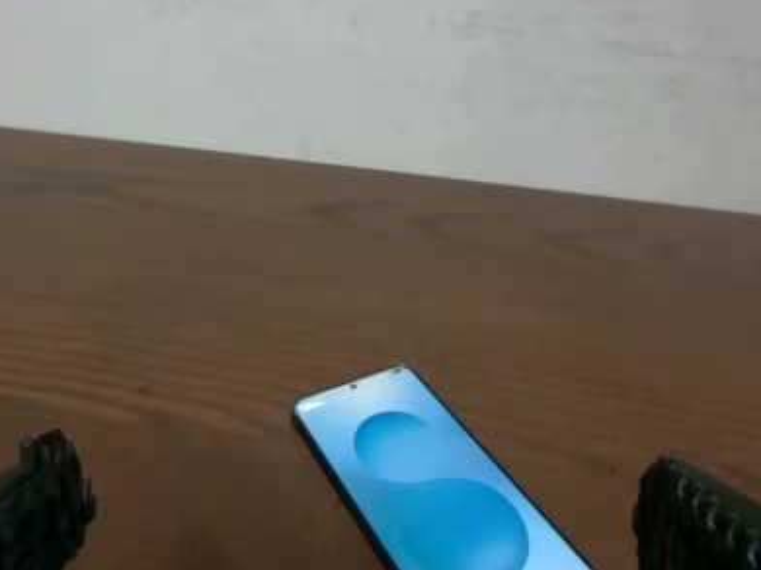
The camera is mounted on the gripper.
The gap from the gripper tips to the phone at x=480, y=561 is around 197 mm.
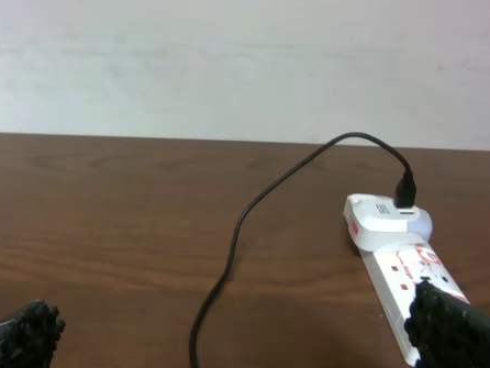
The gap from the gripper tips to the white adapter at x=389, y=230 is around 274 mm.
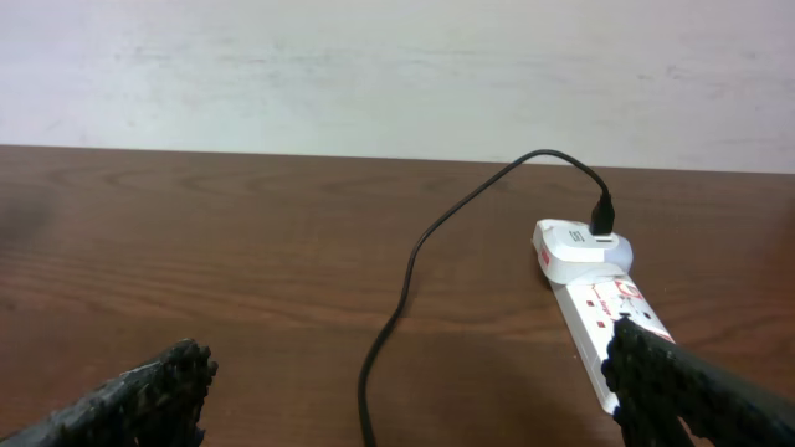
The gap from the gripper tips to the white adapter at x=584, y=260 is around 274 mm.
